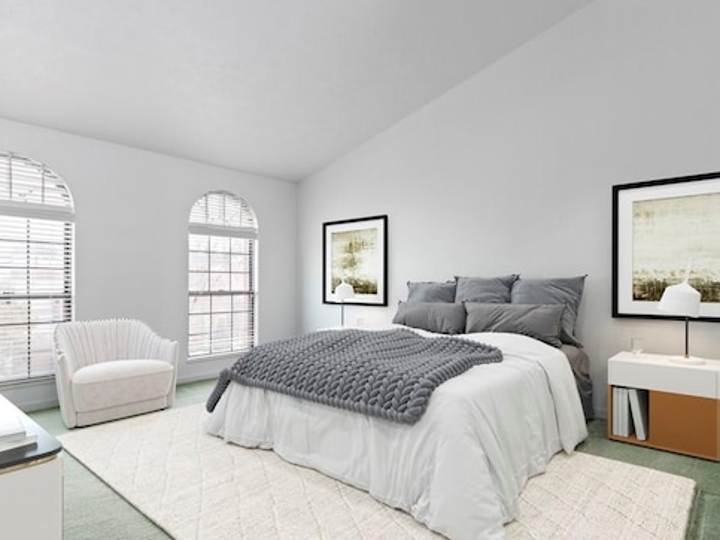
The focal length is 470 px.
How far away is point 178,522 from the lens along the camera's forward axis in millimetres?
2159

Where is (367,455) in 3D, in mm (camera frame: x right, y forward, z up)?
(44, 2433, -985)

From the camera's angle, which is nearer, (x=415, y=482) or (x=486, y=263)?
(x=415, y=482)

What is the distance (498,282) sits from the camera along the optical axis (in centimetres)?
408

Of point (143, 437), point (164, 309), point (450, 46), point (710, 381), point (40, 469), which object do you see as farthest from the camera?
point (164, 309)

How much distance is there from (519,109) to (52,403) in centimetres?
493

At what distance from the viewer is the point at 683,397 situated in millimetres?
2850

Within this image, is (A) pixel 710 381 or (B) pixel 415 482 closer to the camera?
(B) pixel 415 482

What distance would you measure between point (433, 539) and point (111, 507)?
5.25 feet

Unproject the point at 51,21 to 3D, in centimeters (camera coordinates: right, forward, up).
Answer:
(-193, 309, 156)

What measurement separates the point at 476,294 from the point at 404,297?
3.52ft

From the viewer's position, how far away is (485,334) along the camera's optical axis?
3.44 meters

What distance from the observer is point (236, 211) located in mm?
5693

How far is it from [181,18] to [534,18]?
2.75 metres

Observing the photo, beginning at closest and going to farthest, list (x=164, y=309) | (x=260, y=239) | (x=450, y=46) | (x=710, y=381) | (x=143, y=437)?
(x=710, y=381) → (x=143, y=437) → (x=450, y=46) → (x=164, y=309) → (x=260, y=239)

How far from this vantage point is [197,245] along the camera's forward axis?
533 cm

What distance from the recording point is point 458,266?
4.57m

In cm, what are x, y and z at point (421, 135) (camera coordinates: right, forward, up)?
(65, 492, 141)

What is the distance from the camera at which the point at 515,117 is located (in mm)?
4233

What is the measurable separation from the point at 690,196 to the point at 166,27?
3.87 m

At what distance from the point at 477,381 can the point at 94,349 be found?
341cm

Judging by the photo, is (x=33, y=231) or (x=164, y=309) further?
(x=164, y=309)

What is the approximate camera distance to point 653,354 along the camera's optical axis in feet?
11.2
